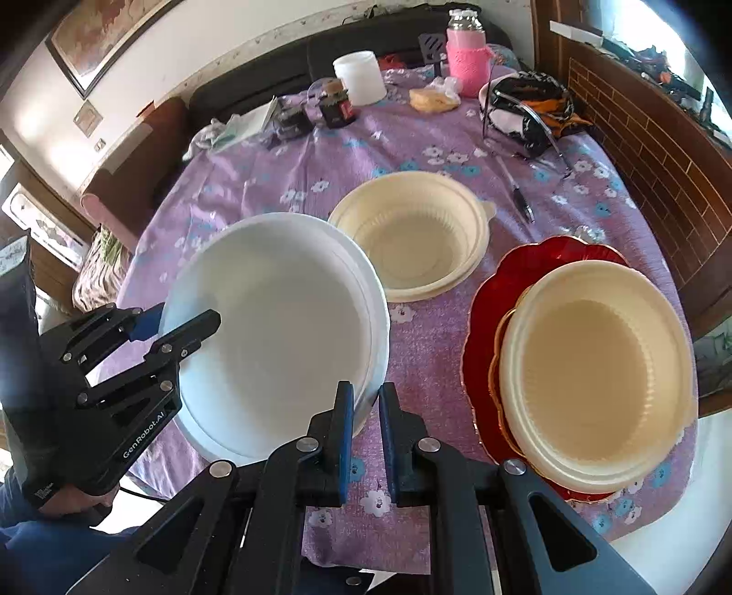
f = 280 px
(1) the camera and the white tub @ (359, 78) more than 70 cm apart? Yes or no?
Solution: No
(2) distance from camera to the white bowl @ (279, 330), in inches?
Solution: 7.1 in
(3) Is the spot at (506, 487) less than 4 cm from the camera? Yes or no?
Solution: No
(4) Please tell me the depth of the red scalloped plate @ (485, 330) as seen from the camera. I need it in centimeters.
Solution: 18.6 cm
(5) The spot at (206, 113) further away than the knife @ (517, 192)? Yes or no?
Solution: Yes
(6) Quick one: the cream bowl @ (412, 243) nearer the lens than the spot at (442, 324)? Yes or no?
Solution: No
